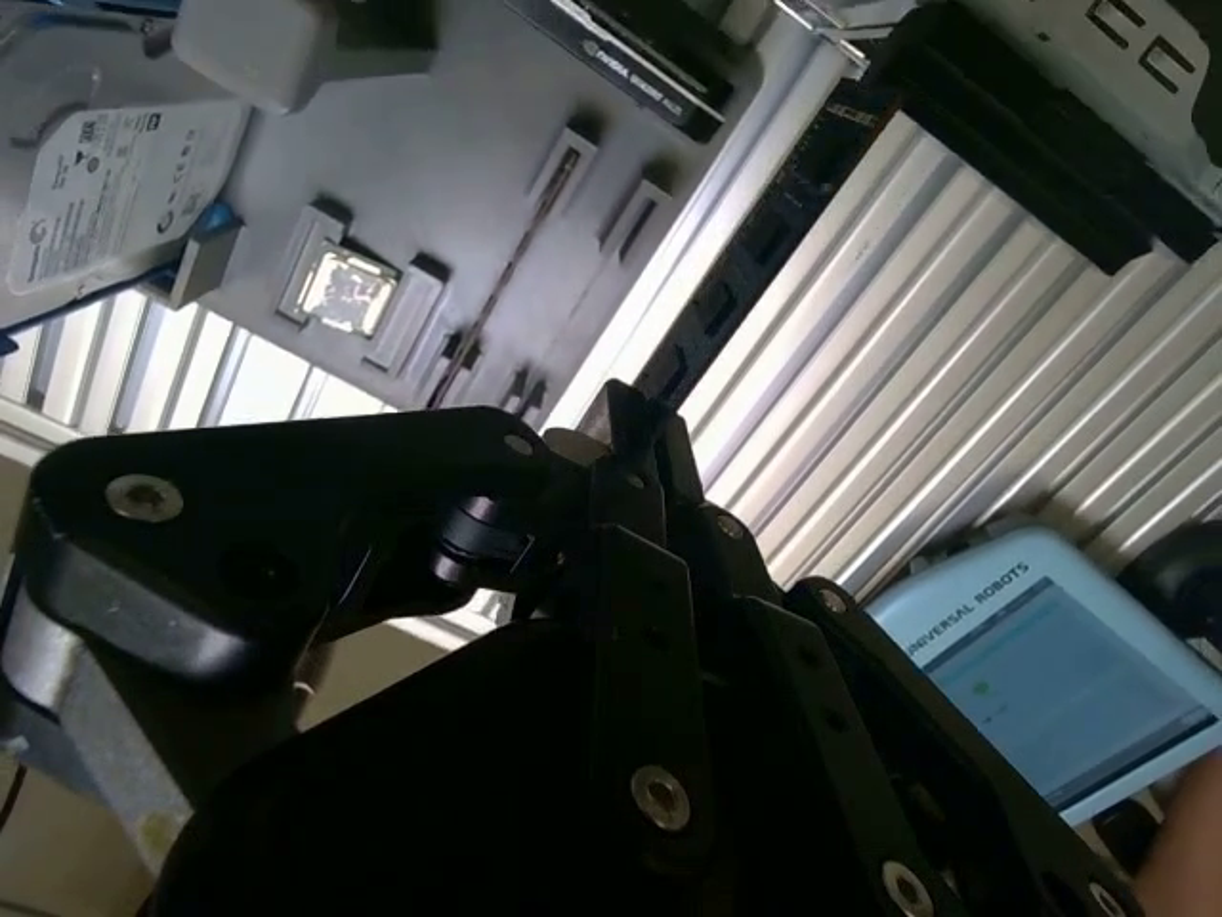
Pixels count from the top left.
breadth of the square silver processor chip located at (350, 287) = 3.4 centimeters.
